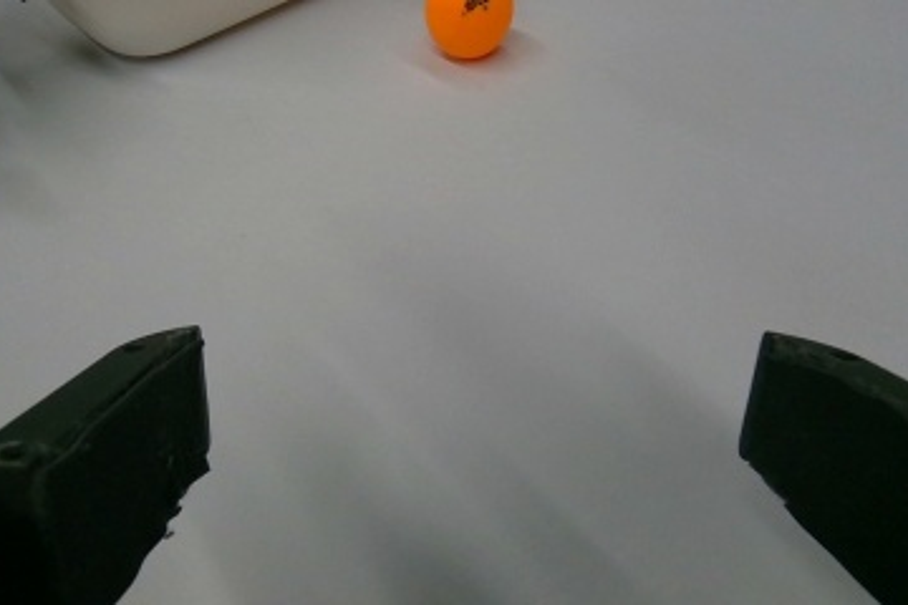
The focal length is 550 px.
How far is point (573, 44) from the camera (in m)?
0.262
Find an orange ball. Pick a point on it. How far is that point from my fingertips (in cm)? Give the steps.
Where the fingertips would meet: at (461, 334), depth ≈ 11.2 cm
Orange ball: at (465, 34), depth ≈ 23.9 cm
Forward = object depth - fingertip depth = 23.9 - 11.2 = 12.7 cm
Right of the fingertips ≈ 1.2 cm
Down from the fingertips ≈ -12.4 cm
Distance = sqrt(forward^2 + right^2 + down^2) = sqrt(12.7^2 + 1.2^2 + (-12.4)^2) = 17.8 cm
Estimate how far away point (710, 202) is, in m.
0.190
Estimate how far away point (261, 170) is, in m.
0.221
